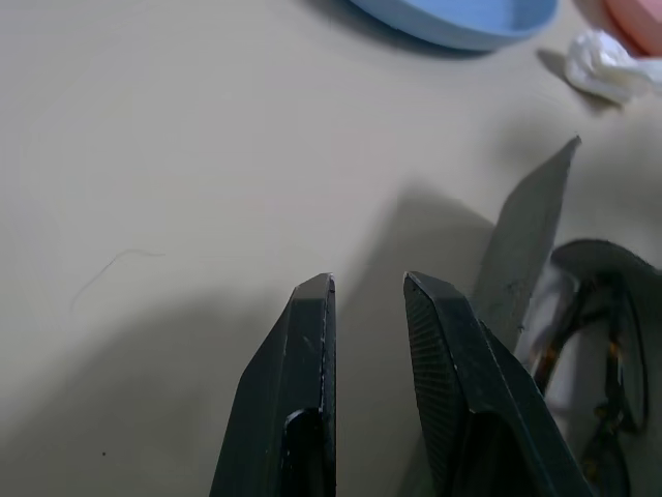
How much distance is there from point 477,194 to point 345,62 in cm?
9.0

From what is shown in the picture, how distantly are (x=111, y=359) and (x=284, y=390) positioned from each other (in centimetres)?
7.1

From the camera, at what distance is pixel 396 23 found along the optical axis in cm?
21.0

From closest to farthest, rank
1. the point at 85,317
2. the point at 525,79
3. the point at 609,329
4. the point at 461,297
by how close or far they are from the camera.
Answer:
the point at 461,297 < the point at 85,317 < the point at 609,329 < the point at 525,79

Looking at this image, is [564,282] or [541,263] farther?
[564,282]

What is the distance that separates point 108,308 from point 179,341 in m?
0.02

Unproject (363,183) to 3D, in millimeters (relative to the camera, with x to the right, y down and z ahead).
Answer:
(13, -27, 168)

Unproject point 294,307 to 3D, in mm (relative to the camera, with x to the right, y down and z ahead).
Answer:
(-7, 11, 79)

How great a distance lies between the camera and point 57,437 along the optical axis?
0.10 meters

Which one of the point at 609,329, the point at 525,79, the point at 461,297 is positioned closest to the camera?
the point at 461,297

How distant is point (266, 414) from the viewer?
60 mm

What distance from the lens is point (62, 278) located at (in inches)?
4.52

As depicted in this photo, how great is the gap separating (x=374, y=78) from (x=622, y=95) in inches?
6.99

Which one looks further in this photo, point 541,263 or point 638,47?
point 638,47

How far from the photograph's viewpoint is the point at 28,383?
100 mm

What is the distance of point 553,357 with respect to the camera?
0.503 feet

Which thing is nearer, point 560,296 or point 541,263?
point 541,263

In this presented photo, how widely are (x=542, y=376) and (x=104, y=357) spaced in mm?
144

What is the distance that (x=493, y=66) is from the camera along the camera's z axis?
0.799ft

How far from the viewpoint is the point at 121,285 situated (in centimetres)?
11.9

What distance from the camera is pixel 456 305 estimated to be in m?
0.08

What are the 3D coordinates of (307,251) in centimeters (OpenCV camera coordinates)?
(-0.8, 0.0, 14.4)

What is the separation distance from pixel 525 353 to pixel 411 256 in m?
0.06
